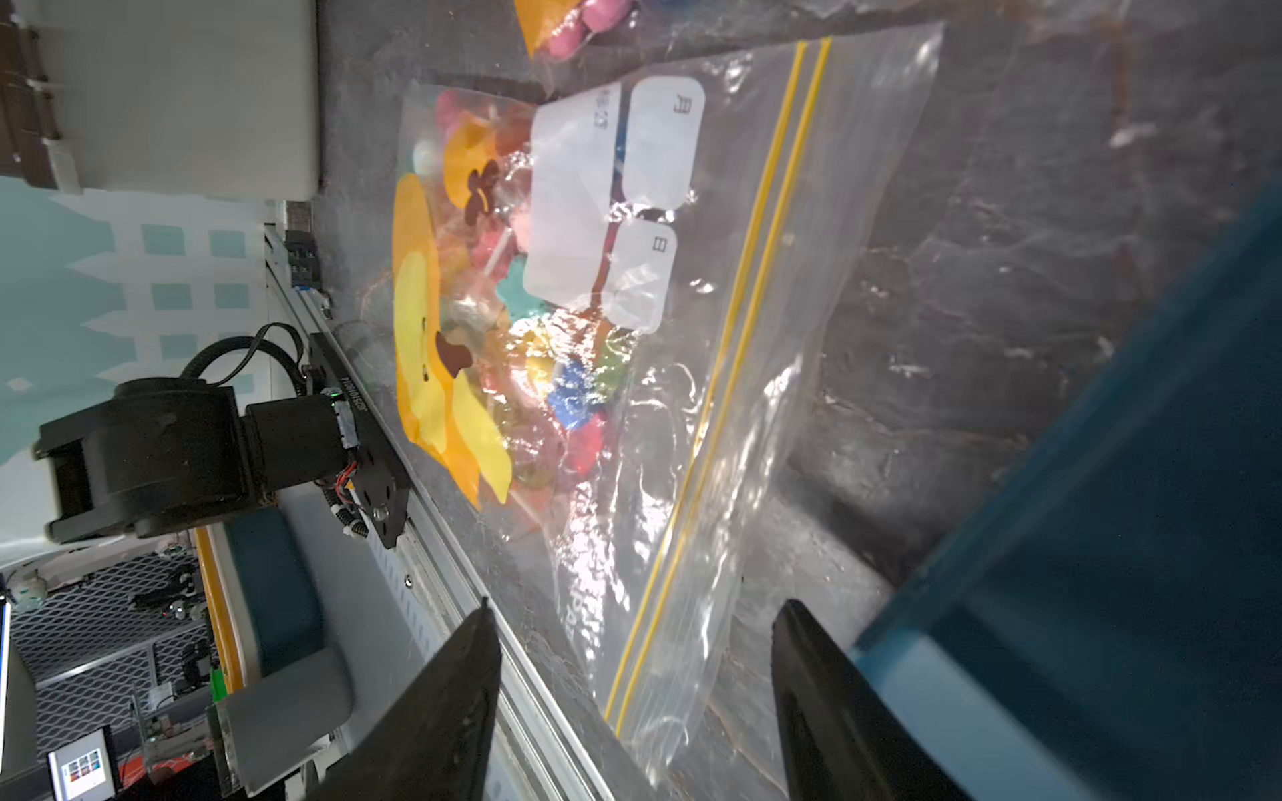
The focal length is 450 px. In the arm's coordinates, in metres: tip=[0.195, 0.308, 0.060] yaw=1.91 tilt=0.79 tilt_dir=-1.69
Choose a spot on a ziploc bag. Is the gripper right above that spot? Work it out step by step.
Ziploc bag: pixel (629, 235)
Where the gripper would land: (749, 554)
Error right in the image: about -0.034 m
Error up in the image: about 0.086 m
Image right, in the arm's axes = (cos(yaw), sin(yaw)) = (cos(1.91), sin(1.91)) = (-0.333, 0.943)
Image up, in the arm's axes = (-sin(yaw), cos(yaw)) = (-0.943, -0.333)
Move = error right * image right + error up * image up = -0.034 * (-0.333, 0.943) + 0.086 * (-0.943, -0.333) = (-0.070, -0.061) m
Goal = tip + move = (0.195, 0.308) + (-0.070, -0.061) = (0.125, 0.247) m
Distance to move = sqrt((-0.070)^2 + (-0.061)^2) = 0.093 m
Lined up (within 0.02 m)? 0.093 >= 0.02, so no
